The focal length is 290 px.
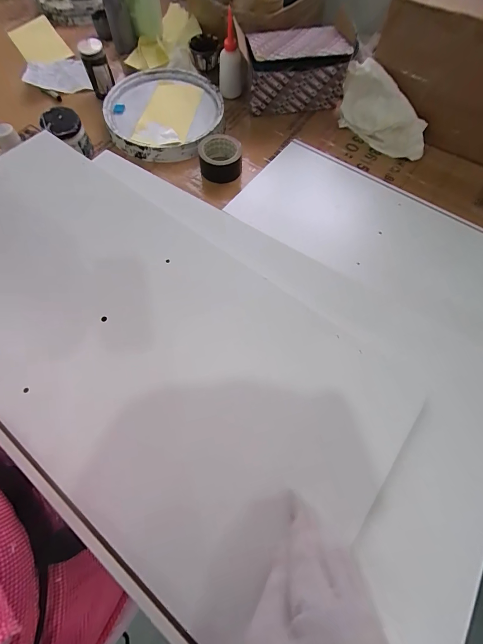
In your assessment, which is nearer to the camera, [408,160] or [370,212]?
[370,212]

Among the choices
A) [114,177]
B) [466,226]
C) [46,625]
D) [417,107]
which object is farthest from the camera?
[417,107]

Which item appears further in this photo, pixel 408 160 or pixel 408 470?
pixel 408 160

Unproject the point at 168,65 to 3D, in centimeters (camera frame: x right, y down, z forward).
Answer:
(-18.6, -65.5, 73.1)

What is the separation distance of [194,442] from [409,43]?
853mm

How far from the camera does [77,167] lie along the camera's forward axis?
39.4 cm

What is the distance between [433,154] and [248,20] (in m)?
0.55

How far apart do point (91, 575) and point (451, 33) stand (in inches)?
39.61

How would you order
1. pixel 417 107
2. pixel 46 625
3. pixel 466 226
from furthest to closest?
pixel 417 107 > pixel 466 226 > pixel 46 625

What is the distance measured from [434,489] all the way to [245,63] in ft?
3.02

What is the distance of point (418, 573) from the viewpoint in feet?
0.76

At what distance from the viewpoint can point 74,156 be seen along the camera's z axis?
1.304 ft

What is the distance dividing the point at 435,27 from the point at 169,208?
65.1 centimetres

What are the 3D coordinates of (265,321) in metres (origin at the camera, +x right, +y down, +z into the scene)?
(0.025, -0.001, 0.305)

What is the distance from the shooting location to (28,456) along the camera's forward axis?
0.25m

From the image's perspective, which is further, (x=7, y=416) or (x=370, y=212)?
(x=370, y=212)

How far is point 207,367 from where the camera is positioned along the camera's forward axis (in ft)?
0.94

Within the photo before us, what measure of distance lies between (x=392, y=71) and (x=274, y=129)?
0.926 ft

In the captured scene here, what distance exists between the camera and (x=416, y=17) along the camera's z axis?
549 mm

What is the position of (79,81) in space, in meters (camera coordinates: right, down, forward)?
(-0.411, -0.609, 0.726)

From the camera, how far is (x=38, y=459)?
0.24m

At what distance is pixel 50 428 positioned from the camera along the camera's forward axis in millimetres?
258

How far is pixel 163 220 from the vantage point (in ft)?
1.17
